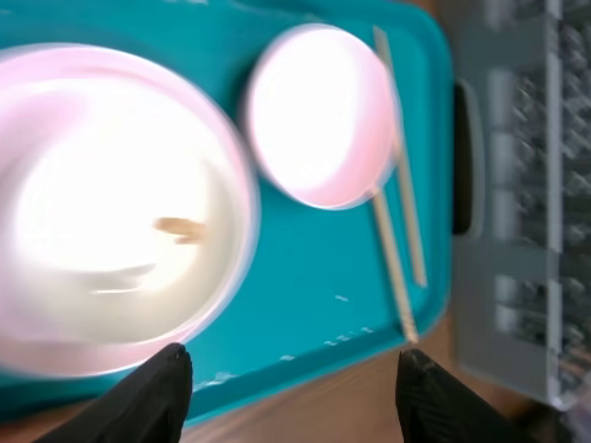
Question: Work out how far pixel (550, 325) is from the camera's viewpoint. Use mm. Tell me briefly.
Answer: From the viewpoint of this photo, pixel (550, 325) is 356 mm away.

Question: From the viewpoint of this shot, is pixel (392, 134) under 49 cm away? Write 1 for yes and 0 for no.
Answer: 1

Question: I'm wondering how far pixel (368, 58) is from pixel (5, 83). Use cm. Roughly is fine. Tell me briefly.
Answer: Measured point to point, pixel (5, 83) and pixel (368, 58) are 22 cm apart.

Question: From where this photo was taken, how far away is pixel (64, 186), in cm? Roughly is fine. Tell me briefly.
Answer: The camera sees pixel (64, 186) at a depth of 22 cm.

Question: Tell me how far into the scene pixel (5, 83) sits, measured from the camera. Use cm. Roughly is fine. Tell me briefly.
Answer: Pixel (5, 83) is at a depth of 20 cm.

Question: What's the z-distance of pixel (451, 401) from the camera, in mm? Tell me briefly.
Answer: Pixel (451, 401) sits 67 mm from the camera.

